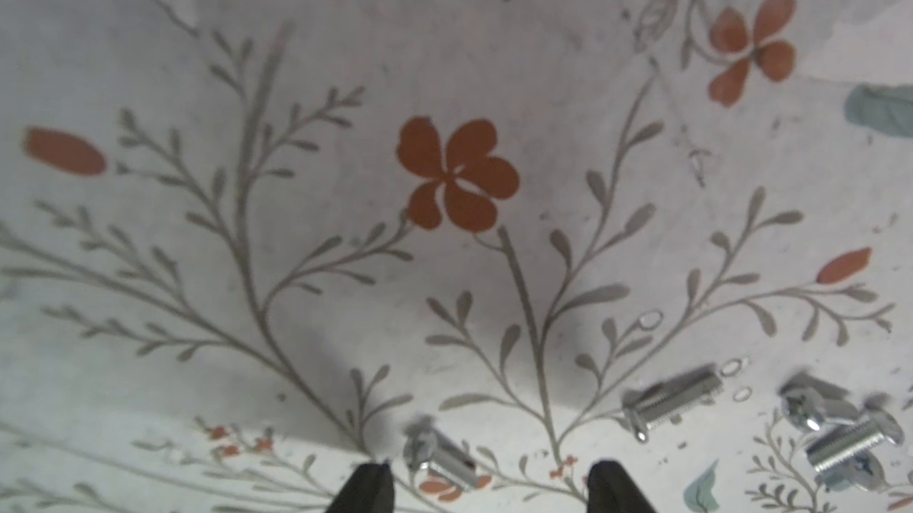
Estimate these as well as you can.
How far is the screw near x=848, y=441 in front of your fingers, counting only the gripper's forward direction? 26 mm
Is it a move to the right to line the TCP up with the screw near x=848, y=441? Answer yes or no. yes
